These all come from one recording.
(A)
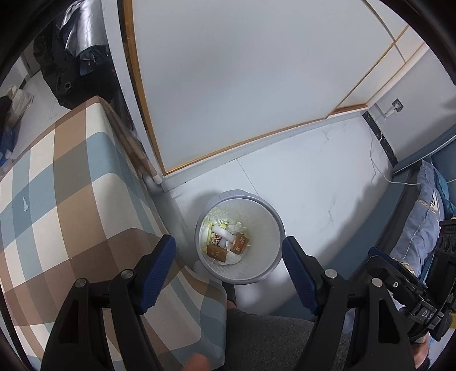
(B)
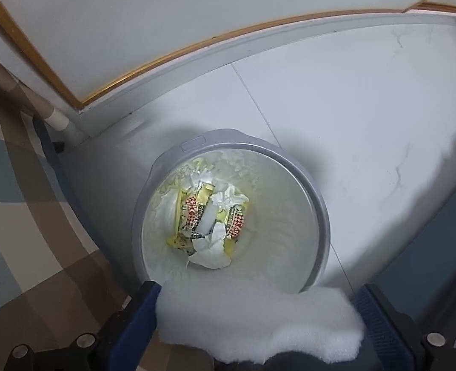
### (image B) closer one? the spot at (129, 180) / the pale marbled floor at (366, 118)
the spot at (129, 180)

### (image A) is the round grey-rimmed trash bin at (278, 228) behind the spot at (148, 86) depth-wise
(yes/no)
yes

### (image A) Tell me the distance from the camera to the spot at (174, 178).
523 millimeters

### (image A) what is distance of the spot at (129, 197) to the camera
184 millimeters

